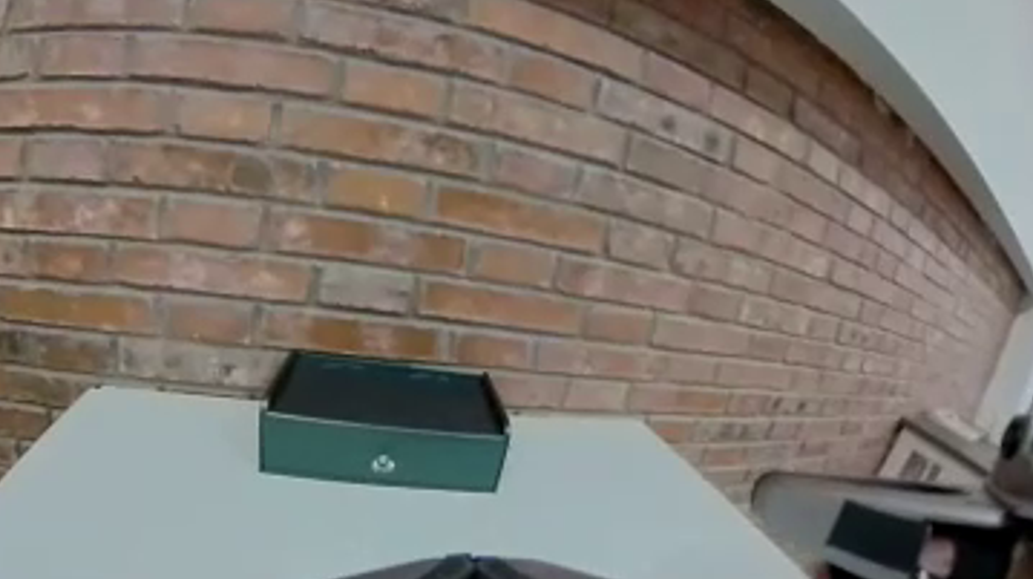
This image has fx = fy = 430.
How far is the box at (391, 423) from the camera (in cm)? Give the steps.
Actual size ≈ 23.6 cm
Edge pixels: (264, 410), (507, 435)
Size in pixels = sqrt((507 - 264)^2 + (435 - 410)^2) = 244 px
Distance = focal length * actual size / size in pixels = 430 * 23.6 / 244 = 41.6 cm
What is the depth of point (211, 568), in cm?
28.7
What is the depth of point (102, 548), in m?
0.27
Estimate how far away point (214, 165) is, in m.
0.42
